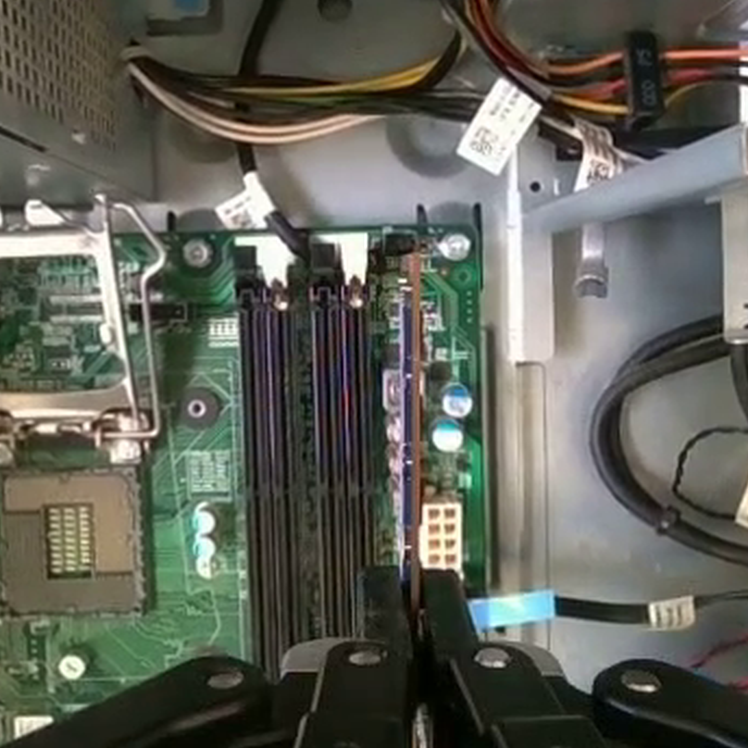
Left/right direction to push the processor socket to the ram: right.
Toward the processor socket, the ram must move in the image in this vertical direction: down.
